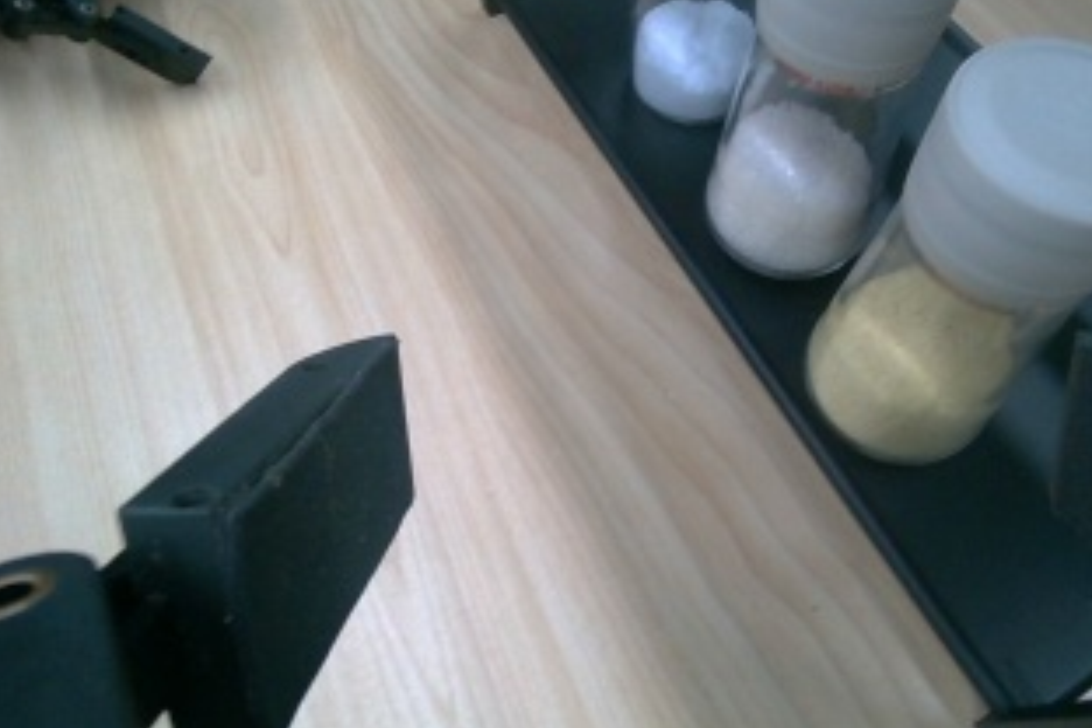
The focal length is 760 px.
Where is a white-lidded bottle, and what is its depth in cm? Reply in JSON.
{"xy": [1058, 169], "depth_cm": 16.1}
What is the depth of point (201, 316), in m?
0.29
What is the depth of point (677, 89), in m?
0.32
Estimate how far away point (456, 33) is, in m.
0.37
